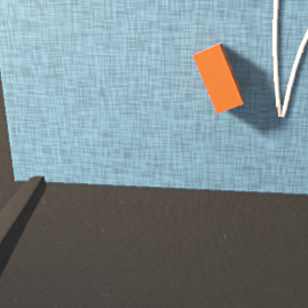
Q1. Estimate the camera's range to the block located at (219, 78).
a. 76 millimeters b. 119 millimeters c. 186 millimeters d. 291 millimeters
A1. d. 291 millimeters

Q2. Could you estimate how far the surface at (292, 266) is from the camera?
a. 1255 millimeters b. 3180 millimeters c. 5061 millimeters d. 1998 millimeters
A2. a. 1255 millimeters

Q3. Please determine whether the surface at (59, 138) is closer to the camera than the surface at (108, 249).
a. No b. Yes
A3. b. Yes

